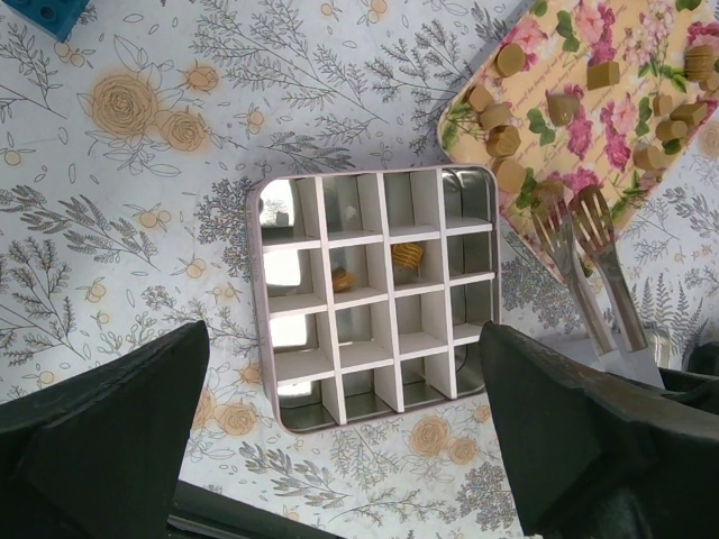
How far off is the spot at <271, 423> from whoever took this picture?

38.7 centimetres.

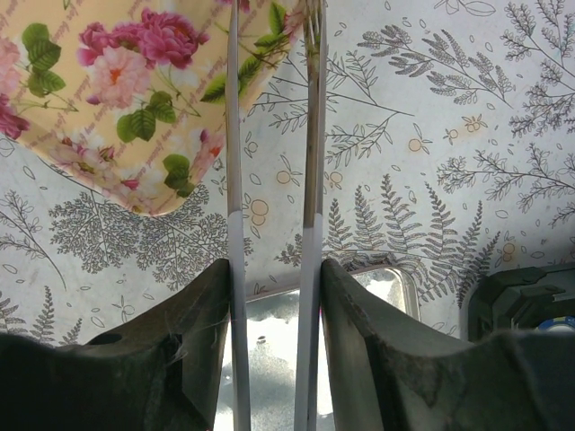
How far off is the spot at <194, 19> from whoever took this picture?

21.4 centimetres.

